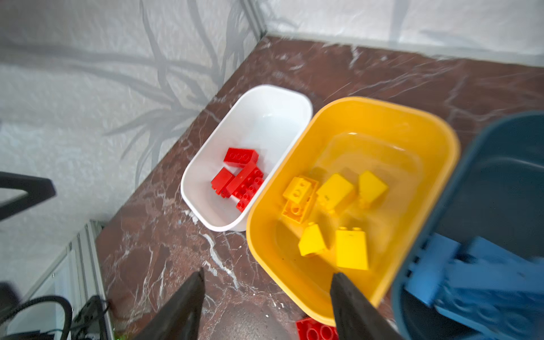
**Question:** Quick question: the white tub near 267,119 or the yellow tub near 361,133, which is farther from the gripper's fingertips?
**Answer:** The white tub

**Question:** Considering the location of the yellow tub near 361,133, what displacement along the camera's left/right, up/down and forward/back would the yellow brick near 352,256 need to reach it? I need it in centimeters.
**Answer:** Right 5.3 cm, up 14.6 cm, forward 8.4 cm

